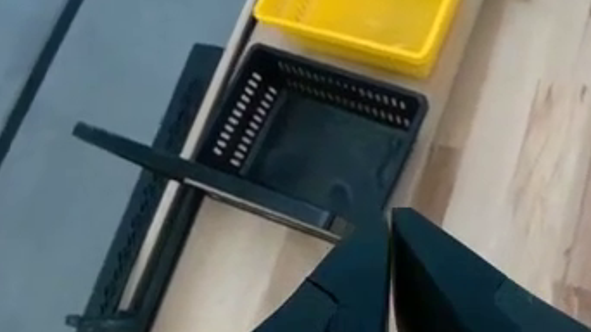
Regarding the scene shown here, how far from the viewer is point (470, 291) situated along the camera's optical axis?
0.231 feet

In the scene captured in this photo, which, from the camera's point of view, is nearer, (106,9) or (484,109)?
(484,109)

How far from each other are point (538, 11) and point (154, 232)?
0.41 m

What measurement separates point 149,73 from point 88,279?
639mm

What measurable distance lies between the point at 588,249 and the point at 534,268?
0.138ft

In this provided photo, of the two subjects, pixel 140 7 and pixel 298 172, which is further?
pixel 140 7

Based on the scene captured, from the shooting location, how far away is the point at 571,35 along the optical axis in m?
0.47

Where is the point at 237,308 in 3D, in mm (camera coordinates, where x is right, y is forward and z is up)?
(-50, 504, -125)

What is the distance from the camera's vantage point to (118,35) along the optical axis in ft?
6.20

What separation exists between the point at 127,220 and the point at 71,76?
3.821 ft

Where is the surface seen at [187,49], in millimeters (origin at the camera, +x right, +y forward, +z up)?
(-333, 1757, 366)

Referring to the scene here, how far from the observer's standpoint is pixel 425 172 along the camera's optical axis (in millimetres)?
477

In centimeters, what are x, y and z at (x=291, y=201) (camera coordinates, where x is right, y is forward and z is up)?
(-0.2, 32.2, -2.0)

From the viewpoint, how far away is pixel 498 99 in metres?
0.47

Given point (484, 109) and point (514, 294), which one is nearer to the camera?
point (514, 294)

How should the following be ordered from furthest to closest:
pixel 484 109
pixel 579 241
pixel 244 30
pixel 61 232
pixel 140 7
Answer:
pixel 140 7, pixel 61 232, pixel 244 30, pixel 484 109, pixel 579 241

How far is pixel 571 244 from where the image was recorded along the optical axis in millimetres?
419

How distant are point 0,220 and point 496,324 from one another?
199.7 centimetres

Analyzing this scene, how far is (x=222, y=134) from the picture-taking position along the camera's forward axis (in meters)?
0.47

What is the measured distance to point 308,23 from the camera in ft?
1.70

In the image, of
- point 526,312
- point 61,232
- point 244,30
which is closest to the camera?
point 526,312

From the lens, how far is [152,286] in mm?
527

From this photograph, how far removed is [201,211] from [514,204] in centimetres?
28.5
